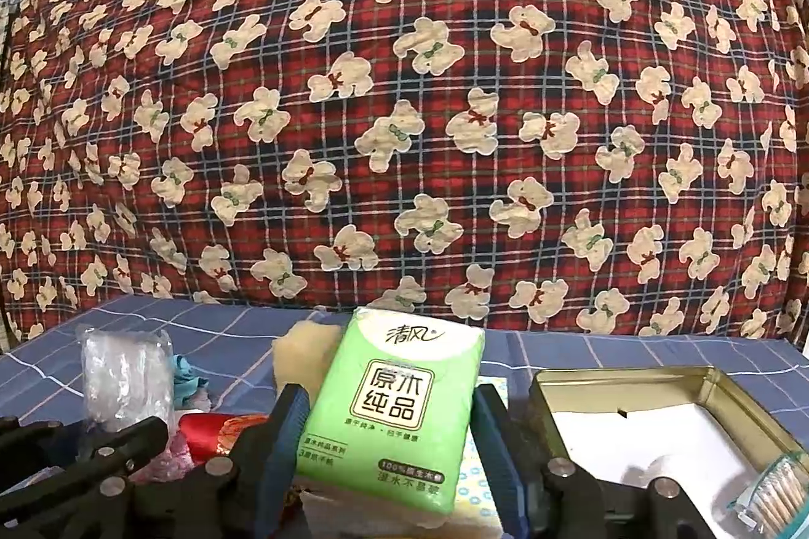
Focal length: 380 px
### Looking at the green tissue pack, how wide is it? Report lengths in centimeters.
4.6 cm

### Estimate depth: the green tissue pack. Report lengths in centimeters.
10.5 cm

